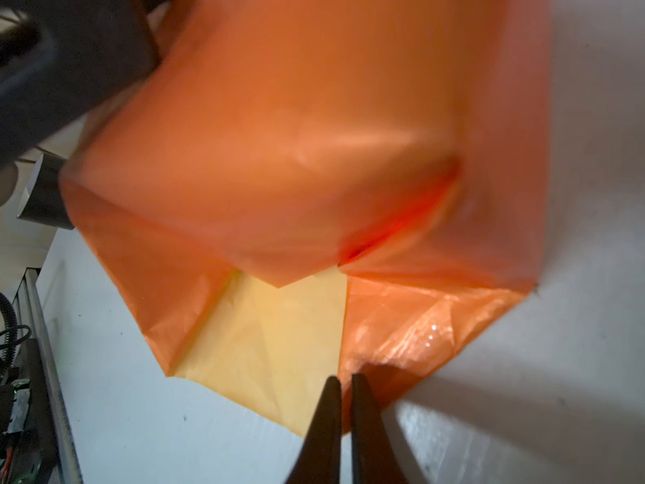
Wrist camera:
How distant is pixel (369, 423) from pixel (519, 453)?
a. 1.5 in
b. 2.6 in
a.
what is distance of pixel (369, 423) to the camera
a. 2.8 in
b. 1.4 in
a.
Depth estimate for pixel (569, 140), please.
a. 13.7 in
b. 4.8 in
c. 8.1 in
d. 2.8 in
d.
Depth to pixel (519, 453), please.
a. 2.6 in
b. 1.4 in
a.
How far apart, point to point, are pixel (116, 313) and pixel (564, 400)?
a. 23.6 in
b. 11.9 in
b.
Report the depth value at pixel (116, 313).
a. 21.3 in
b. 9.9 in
b.
